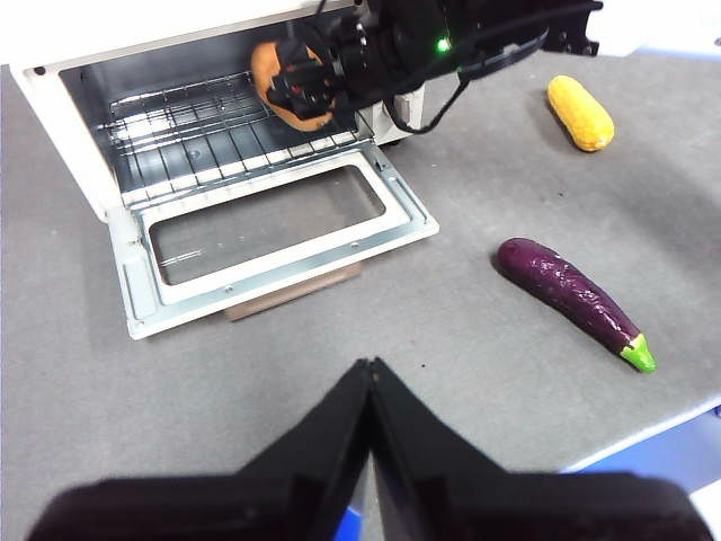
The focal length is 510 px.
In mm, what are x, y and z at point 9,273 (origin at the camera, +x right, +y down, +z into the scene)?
(-359, 2, 514)

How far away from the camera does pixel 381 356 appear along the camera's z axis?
462 millimetres

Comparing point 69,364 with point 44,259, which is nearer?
point 69,364

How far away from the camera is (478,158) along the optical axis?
2.035 ft

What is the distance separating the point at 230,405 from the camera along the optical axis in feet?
1.42

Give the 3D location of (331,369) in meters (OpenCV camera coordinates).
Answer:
(-0.033, 0.087, 0.455)

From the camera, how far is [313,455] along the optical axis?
0.273 feet

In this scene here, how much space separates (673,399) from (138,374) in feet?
1.51

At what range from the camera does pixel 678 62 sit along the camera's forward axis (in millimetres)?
746

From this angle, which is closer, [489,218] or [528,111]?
[489,218]

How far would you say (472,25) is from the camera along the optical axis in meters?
0.34

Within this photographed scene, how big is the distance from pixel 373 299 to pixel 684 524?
44.9cm

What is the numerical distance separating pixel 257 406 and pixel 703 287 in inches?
17.40

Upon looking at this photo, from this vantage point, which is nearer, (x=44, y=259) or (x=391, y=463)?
(x=391, y=463)

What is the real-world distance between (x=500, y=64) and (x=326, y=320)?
10.43 inches

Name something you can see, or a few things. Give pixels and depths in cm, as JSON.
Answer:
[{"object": "rack", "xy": [214, 140], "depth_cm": 57.6}]

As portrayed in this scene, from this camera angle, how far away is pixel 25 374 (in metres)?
0.45

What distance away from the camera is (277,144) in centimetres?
57.3
